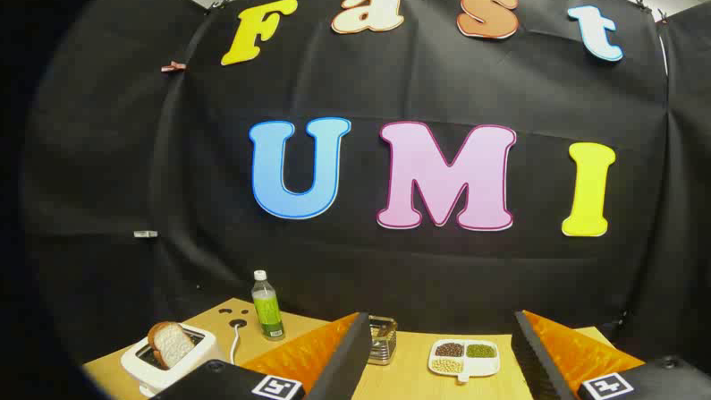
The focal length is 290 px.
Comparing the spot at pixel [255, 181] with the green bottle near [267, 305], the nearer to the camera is the green bottle near [267, 305].
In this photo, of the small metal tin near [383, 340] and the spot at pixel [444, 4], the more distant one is the spot at pixel [444, 4].
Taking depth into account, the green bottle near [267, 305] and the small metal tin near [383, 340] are 30.1cm apart.
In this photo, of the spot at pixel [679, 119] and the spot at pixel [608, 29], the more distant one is the spot at pixel [608, 29].
